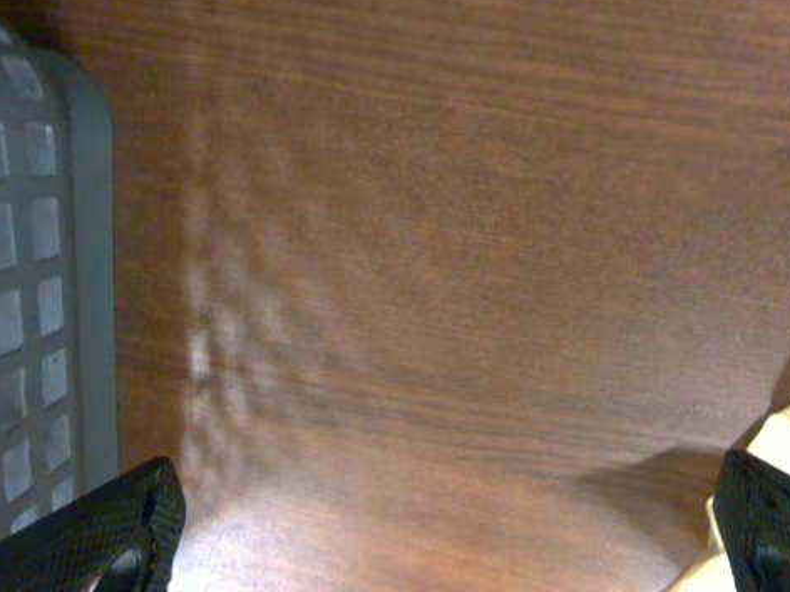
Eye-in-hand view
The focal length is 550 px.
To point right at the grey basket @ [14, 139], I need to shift 17.6 centimeters to the left and 3.2 centimeters up.
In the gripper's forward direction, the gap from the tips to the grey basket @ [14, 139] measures 15.0 centimeters.
